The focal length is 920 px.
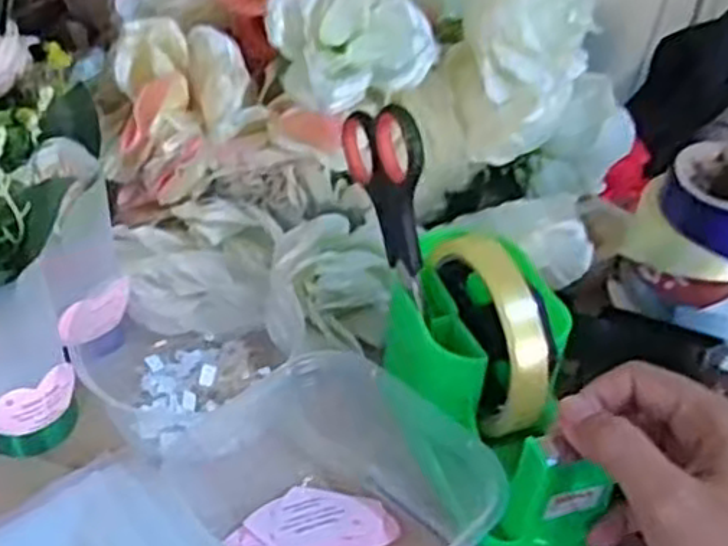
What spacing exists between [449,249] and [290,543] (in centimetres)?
15.3

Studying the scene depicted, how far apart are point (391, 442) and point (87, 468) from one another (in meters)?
0.15

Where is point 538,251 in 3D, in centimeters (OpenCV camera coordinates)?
(9.4, -1.1, 52.3)

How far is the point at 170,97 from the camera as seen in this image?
1.664 feet

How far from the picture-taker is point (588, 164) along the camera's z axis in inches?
23.64

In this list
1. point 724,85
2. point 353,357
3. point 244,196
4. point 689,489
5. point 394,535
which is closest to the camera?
point 689,489

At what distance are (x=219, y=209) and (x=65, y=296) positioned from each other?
0.354 ft

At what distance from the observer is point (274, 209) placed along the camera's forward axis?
1.715ft

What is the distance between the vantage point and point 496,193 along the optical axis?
0.58 meters

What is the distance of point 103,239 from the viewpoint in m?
0.46

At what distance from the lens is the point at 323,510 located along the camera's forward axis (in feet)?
1.39

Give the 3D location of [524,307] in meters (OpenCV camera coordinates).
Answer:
(0.066, 0.015, 0.395)

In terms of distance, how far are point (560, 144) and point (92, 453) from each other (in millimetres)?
340

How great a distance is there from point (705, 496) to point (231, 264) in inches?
10.21

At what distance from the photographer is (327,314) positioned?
1.605ft

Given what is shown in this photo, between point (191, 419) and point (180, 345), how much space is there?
0.177ft

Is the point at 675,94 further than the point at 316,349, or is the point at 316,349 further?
the point at 675,94

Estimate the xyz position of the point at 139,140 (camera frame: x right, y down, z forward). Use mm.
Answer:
(-124, -73, 499)

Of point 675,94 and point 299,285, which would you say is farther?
point 675,94

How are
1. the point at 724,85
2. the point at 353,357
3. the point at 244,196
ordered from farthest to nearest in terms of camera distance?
1. the point at 724,85
2. the point at 244,196
3. the point at 353,357

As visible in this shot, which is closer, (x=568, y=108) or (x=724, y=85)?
(x=568, y=108)

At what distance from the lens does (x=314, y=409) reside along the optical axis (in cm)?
46.6

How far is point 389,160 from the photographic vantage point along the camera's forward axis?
42.4 centimetres
